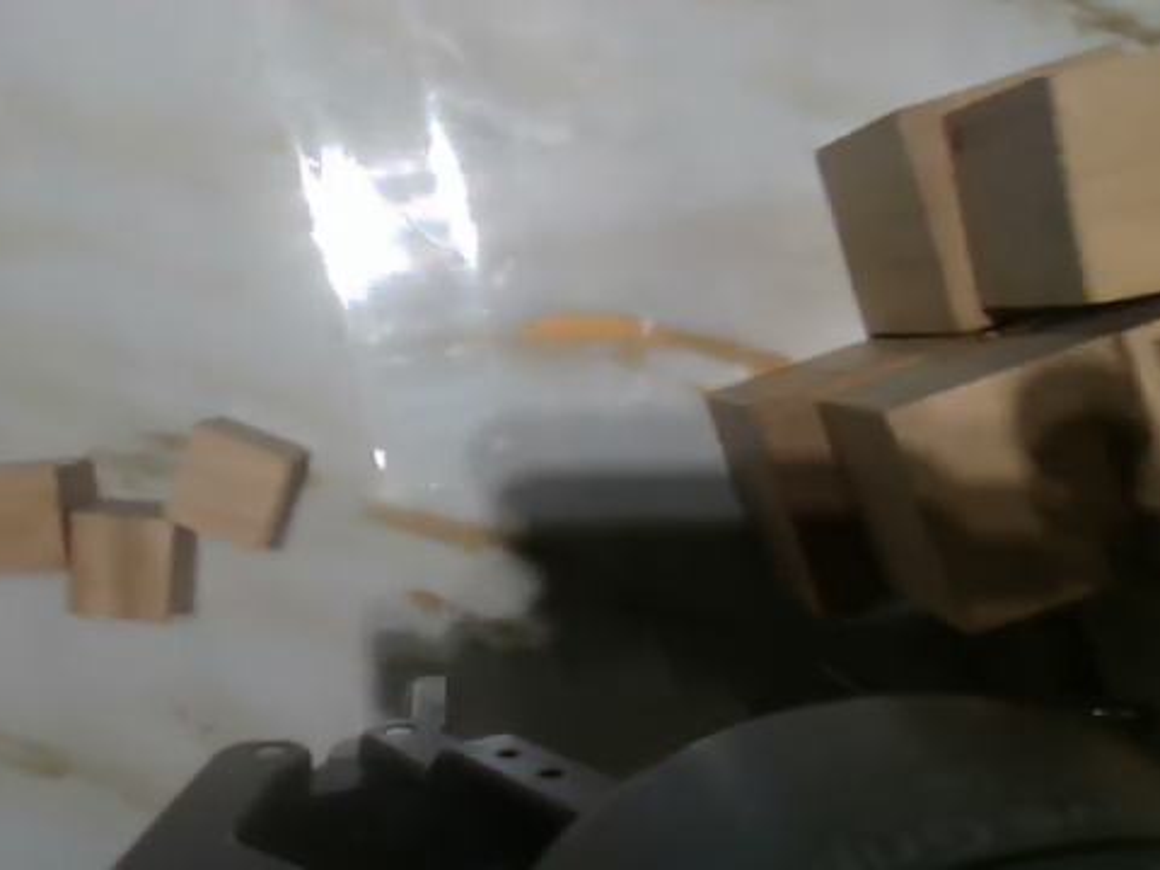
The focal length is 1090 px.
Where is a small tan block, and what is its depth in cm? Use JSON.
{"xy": [15, 499], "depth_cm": 31.3}
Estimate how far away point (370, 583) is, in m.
0.343
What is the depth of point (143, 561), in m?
0.314
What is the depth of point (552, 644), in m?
0.343
